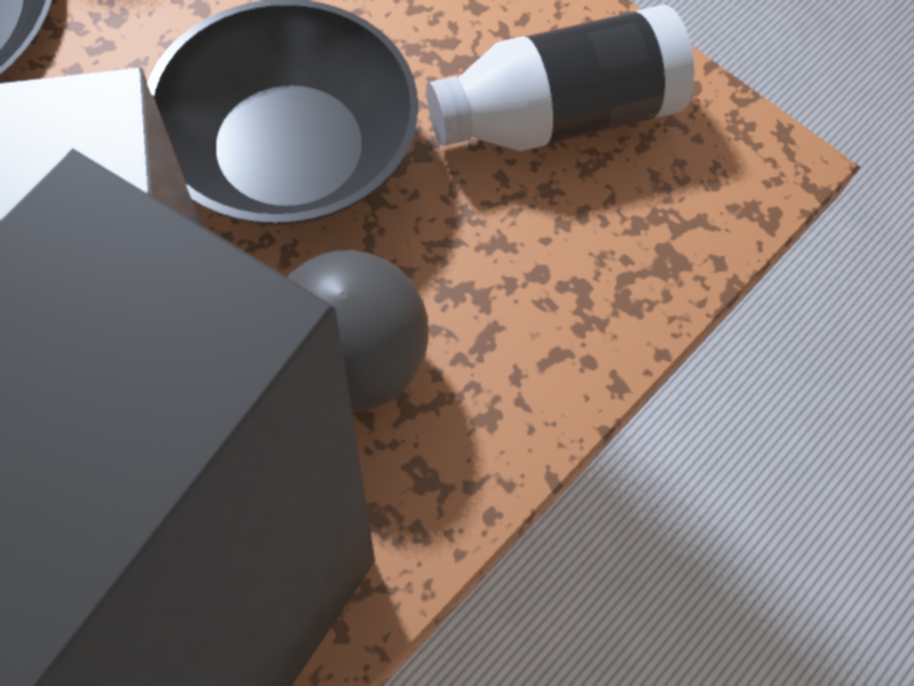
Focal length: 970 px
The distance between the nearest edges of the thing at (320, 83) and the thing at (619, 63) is 7 mm.
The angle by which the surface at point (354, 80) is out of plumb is 44°.
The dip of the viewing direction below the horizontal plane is 66°.
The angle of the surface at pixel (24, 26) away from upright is 59°.
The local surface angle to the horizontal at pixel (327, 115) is 0°.
